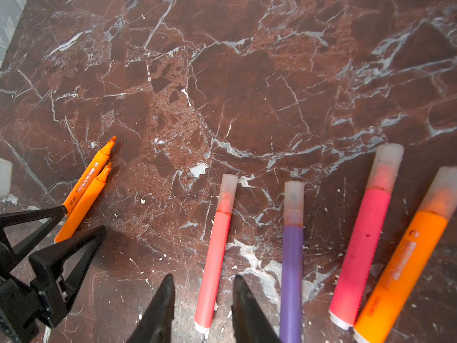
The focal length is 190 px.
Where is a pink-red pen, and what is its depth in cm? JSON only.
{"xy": [214, 252], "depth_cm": 17.8}
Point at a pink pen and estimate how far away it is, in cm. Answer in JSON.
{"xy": [364, 246], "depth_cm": 14.0}
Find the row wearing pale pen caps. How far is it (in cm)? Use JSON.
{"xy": [227, 187], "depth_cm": 18.8}
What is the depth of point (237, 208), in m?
0.192
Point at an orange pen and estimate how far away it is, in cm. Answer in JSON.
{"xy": [405, 270], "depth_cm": 13.0}
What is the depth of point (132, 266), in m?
0.219
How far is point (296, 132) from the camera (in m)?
0.187
